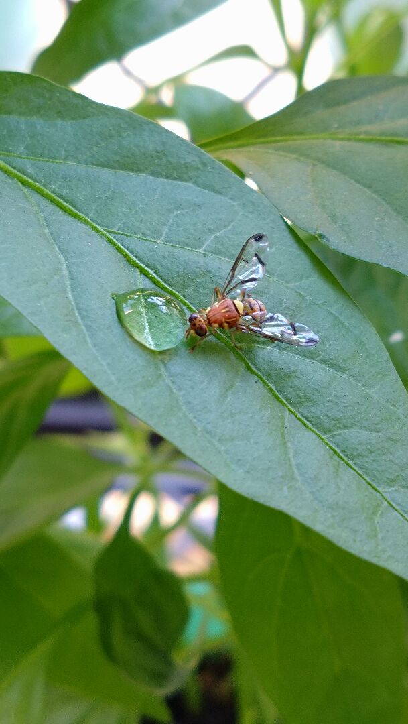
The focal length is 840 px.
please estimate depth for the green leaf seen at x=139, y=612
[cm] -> 13 centimetres
